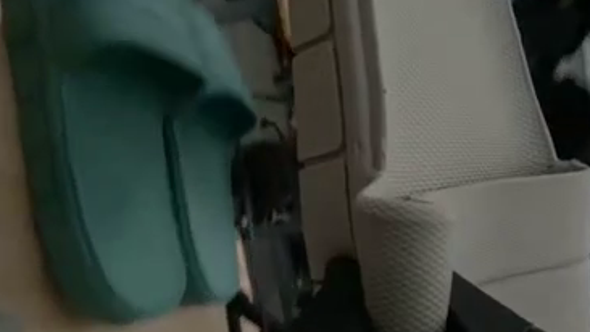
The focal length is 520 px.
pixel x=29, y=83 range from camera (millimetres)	269
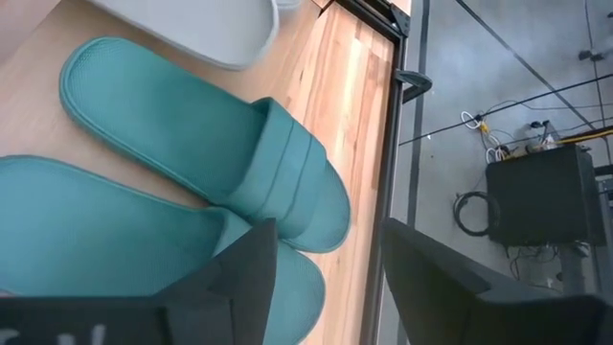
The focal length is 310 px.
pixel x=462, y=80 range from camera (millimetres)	2563
